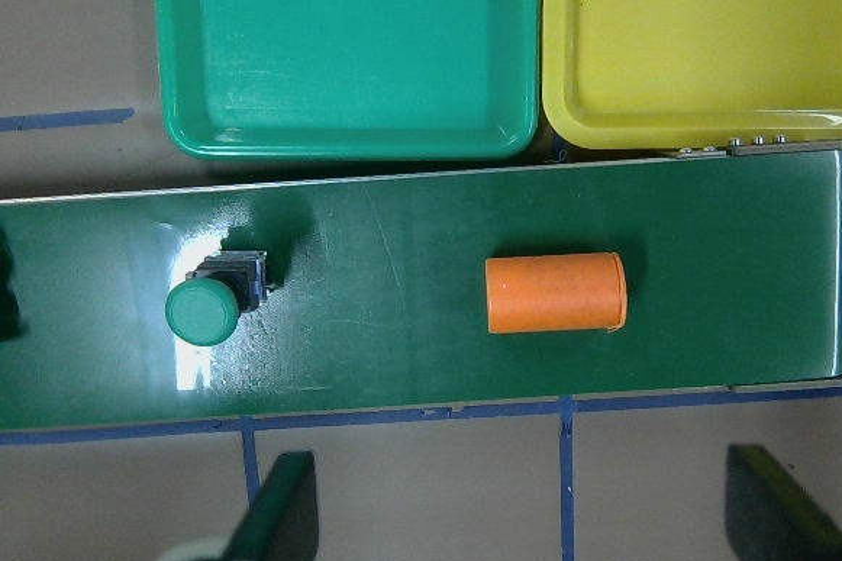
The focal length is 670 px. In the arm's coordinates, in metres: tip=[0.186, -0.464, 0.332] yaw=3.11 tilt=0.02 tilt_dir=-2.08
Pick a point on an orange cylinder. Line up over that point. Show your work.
Orange cylinder: pixel (565, 292)
Going straight down, the gripper lands at: (485, 278)
Offset right in the picture ~ 0.047 m
Offset up in the picture ~ -0.009 m
Picture right, in the arm's axes = (cos(yaw), sin(yaw)) = (cos(3.11), sin(3.11)) = (-1.000, 0.032)
Picture up, in the arm's axes = (-sin(yaw), cos(yaw)) = (-0.032, -1.000)
Move = offset right * picture right + offset up * picture up = 0.047 * (-1.000, 0.032) + (-0.009) * (-0.032, -1.000) = (-0.047, 0.011) m
Goal = tip + move = (0.186, -0.464) + (-0.047, 0.011) = (0.139, -0.453) m
Distance to move = sqrt((-0.047)**2 + 0.011**2) = 0.048 m
Lined up already (within 0.02 m)? 0.048 >= 0.02, so no
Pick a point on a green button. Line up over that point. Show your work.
Green button: pixel (200, 308)
Going straight down, the gripper lands at: (485, 278)
Offset right in the picture ~ -0.154 m
Offset up in the picture ~ -0.006 m
Picture right, in the arm's axes = (cos(yaw), sin(yaw)) = (cos(3.11), sin(3.11)) = (-1.000, 0.032)
Picture up, in the arm's axes = (-sin(yaw), cos(yaw)) = (-0.032, -1.000)
Move = offset right * picture right + offset up * picture up = -0.154 * (-1.000, 0.032) + (-0.006) * (-0.032, -1.000) = (0.154, 0.001) m
Goal = tip + move = (0.186, -0.464) + (0.154, 0.001) = (0.340, -0.463) m
Distance to move = sqrt(0.154**2 + 0.001**2) = 0.154 m
Lined up already (within 0.02 m)? 0.154 >= 0.02, so no
